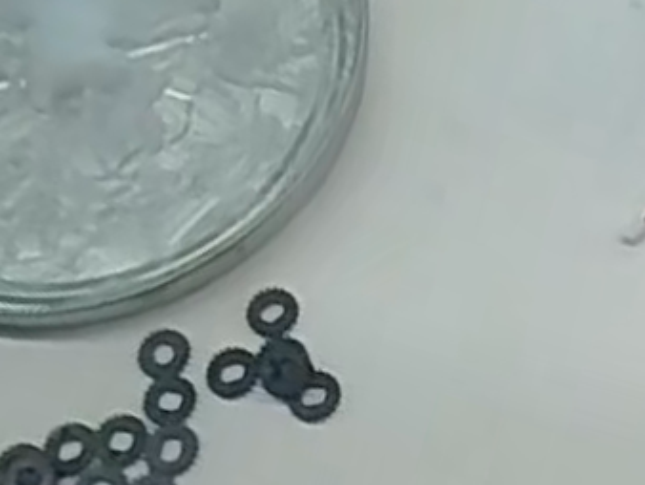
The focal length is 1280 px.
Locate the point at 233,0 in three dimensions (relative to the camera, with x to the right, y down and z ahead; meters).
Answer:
(-0.021, -0.057, 0.305)

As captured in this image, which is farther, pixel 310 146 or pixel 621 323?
pixel 310 146

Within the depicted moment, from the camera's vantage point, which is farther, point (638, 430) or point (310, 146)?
point (310, 146)

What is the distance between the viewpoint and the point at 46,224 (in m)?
0.288

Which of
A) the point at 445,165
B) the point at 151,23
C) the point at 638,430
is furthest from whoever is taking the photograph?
the point at 151,23

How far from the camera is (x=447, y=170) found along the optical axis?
0.909ft

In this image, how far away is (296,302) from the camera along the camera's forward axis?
0.270 metres

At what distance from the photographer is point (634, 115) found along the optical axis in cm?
27.4

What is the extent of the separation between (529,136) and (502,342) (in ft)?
0.157

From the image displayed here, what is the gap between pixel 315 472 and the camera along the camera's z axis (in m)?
0.253

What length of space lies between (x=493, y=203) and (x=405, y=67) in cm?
4.0

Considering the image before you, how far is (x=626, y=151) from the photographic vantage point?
0.271m

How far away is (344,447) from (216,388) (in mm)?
29

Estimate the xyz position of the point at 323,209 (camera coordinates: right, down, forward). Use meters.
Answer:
(0.000, -0.007, 0.278)

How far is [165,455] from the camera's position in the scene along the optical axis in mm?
261

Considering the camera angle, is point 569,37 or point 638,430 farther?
point 569,37

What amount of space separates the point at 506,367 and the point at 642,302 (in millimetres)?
31

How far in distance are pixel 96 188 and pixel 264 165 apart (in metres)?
0.037

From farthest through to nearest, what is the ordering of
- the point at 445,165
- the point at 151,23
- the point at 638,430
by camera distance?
the point at 151,23
the point at 445,165
the point at 638,430

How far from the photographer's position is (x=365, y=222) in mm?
275

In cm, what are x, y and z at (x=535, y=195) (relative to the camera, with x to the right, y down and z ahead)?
(4.5, -1.0, 27.1)

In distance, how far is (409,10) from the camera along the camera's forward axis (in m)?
0.292
